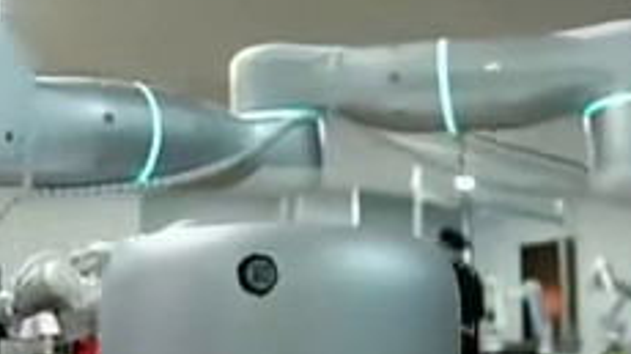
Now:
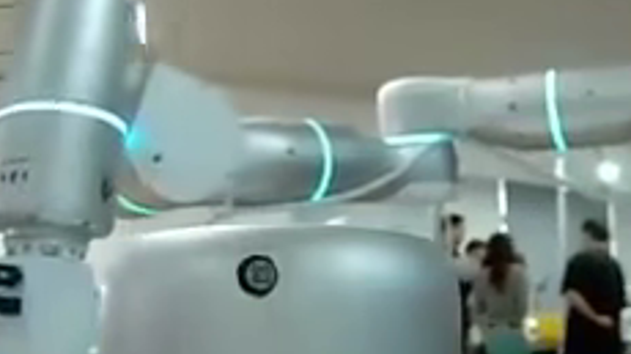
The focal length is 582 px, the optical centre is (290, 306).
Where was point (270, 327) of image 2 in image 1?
moved
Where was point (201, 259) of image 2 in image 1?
moved
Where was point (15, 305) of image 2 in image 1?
out of view
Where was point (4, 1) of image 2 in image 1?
out of view
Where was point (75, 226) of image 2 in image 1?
out of view
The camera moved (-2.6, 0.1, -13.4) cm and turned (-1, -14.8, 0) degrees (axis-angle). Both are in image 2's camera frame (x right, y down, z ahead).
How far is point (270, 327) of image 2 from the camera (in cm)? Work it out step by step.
Same point in image 1: it moved, so can't triangulate
Estimated depth ~ 6.6 cm
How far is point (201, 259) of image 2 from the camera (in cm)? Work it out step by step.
Same point in image 1: it moved, so can't triangulate
Estimated depth ~ 6.8 cm
